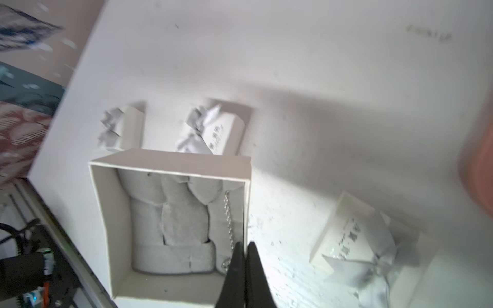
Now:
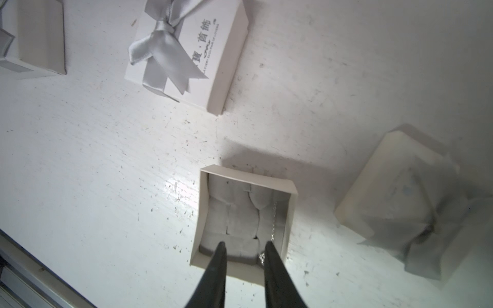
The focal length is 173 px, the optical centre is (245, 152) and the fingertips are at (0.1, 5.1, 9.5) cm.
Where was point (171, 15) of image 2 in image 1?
[199, 125]
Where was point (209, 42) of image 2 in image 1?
[218, 138]
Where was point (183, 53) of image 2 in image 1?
[204, 144]
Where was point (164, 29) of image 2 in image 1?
[194, 132]
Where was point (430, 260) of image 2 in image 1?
[377, 297]
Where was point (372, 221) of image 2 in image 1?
[332, 261]
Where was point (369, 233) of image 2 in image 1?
[330, 271]
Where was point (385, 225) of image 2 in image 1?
[340, 265]
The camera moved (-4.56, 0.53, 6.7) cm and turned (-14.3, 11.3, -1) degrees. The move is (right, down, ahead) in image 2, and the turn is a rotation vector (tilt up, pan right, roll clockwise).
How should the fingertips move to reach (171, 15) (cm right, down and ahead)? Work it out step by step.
Match in image 1: (199, 125)
Lens distortion: small, but non-square pixels can throw off triangulation
Depth by eye: about 12.2 cm
Right of the camera: about -5.2 cm
Down from the camera: about -9.0 cm
From the fingertips = (right, down, depth) - fingertips = (-5.2, -9.0, 12.2) - (0.1, 5.1, 9.5) = (-5.3, -14.1, 2.7) cm
Between the fingers? no
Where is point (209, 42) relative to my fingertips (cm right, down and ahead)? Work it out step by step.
Match in image 1: (218, 138)
Lens distortion: small, but non-square pixels can throw off triangulation
Depth by eye: about 12.1 cm
Right of the camera: about -2.5 cm
Down from the camera: about -7.2 cm
From the fingertips = (right, down, depth) - fingertips = (-2.5, -7.2, 12.1) - (0.1, 5.1, 9.5) = (-2.6, -12.3, 2.6) cm
Between the fingers? no
